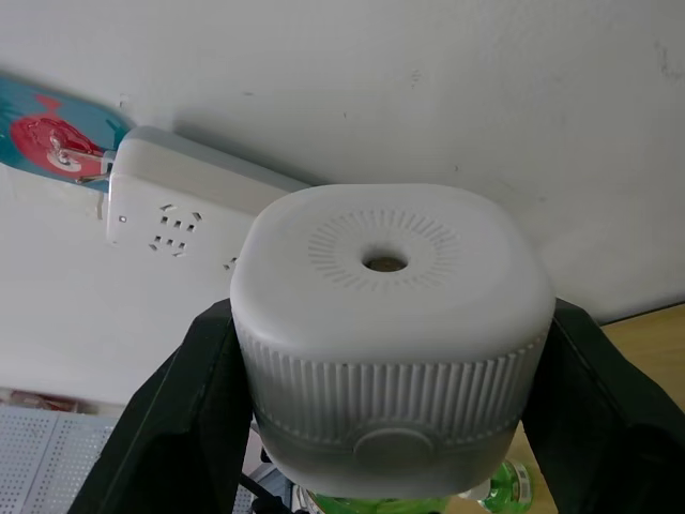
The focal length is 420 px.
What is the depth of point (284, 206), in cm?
9.4
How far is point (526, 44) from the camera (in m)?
0.143
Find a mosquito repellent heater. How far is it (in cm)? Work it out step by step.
Position in the image: (393, 305)
Endpoints: (240, 341), (544, 341)
Apparent span = 544 - 240 = 304 px
Physical span ≈ 4.9 cm
Distance = focal length · physical span / apparent span = 420 · 4.9 / 304 = 6.8 cm
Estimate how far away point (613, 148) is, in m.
0.182
